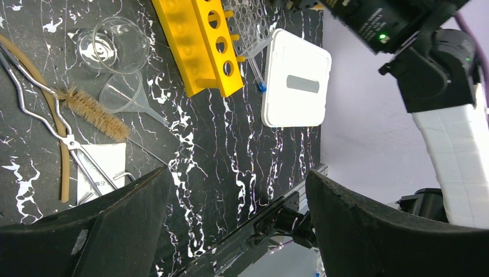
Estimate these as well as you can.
How far would my fingertips travel in a straight line to get to the funnel at column 123, row 95 in centimetres? No need to be exact. Tell me briefly.
Answer:
Approximately 25 cm.
I need to line up with the brush at column 78, row 101. How far sideways in centimetres? No need to be exact. Answer in a sentence.
Answer:
It's 18 cm left.
In the direction the gripper is pointing, how far off is the brush at column 78, row 101 in centimetres? No need to be exact. Tell me briefly.
Answer:
About 13 cm.
